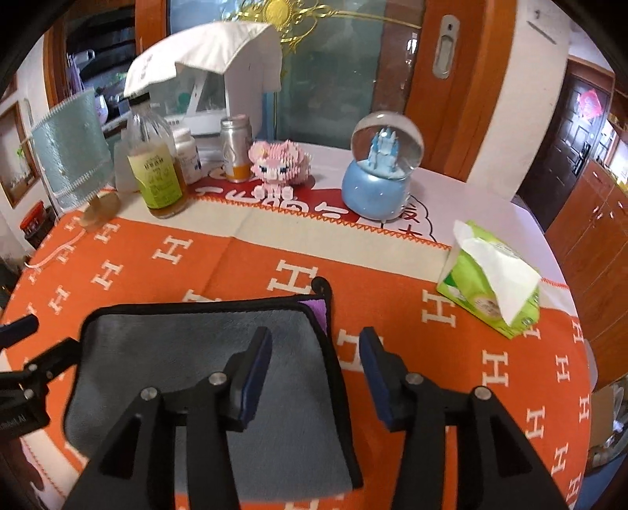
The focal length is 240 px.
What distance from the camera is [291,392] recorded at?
0.18 meters

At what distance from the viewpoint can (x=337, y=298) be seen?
0.26 m

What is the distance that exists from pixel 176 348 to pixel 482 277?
0.31m

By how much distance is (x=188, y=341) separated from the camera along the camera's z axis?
0.20 m

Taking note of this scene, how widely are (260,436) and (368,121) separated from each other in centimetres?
35.8

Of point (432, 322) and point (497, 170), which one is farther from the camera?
point (497, 170)

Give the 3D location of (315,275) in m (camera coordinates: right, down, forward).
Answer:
(0.001, 0.007, 0.272)

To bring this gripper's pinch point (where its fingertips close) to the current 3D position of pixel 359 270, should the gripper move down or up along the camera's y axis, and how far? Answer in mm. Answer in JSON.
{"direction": "up", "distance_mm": 35}

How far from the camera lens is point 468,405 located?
0.193 ft

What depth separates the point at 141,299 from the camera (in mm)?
234

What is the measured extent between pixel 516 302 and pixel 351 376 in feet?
0.63

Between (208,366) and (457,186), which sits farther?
(457,186)

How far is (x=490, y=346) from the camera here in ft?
0.73

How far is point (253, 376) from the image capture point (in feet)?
0.26

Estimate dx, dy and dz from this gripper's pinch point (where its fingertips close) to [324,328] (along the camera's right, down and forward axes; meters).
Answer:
(0.008, 0.018, 0.090)

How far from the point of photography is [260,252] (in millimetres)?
289

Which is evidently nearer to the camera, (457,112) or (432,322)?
(432,322)

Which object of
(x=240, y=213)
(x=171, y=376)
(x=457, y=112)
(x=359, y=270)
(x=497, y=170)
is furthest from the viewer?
(x=497, y=170)

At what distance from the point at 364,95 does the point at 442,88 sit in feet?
0.59

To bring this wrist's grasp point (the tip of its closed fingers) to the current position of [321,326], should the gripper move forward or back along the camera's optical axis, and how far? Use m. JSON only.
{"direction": "forward", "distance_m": 0.090}

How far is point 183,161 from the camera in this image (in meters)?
0.34

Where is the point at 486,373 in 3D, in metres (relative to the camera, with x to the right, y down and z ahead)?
(0.195, 0.118, 0.202)

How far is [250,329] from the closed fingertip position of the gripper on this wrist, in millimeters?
105

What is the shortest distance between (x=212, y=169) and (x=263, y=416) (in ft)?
1.43

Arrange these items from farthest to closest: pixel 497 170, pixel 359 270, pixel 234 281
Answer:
pixel 497 170 > pixel 359 270 > pixel 234 281

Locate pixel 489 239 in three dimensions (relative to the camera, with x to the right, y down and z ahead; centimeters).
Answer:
(21.0, -3.6, 23.1)

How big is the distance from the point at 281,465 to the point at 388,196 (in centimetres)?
32.0
